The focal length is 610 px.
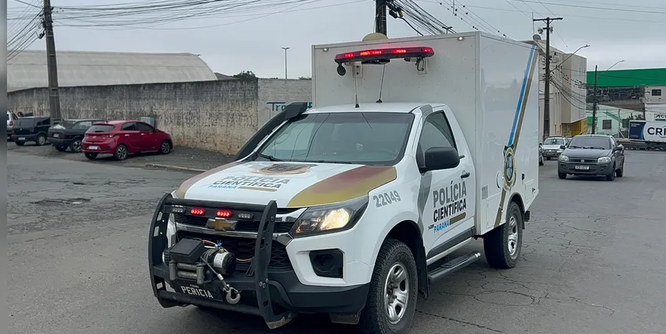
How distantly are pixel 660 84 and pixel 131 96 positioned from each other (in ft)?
219

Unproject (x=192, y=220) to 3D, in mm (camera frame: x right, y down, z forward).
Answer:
(-1115, 427, 4854)

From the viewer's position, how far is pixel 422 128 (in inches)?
234

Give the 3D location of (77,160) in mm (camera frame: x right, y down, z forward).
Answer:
(-10501, -255, 25282)

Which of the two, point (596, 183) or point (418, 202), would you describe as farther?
point (596, 183)

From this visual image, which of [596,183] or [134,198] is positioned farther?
[596,183]

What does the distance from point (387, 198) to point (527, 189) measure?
4327mm

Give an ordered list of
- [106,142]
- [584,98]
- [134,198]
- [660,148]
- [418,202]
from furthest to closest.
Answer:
[584,98]
[660,148]
[106,142]
[134,198]
[418,202]

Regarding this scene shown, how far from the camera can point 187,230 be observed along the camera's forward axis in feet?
15.9

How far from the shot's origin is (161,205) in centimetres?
498

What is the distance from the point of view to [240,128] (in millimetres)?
24737

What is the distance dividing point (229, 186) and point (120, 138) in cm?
2163

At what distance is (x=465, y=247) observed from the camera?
9136 millimetres

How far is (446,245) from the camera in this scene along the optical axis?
604cm

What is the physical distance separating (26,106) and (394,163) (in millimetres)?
42998

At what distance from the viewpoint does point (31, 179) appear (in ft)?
60.1

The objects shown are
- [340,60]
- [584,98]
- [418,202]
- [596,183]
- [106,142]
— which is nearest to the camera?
[418,202]

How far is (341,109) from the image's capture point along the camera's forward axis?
21.3 feet

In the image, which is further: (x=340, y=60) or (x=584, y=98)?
(x=584, y=98)

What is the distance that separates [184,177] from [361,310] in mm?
15730

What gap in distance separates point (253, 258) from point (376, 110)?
246 cm

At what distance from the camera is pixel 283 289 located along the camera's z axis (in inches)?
174

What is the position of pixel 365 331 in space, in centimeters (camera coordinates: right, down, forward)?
(26, 133, 490)
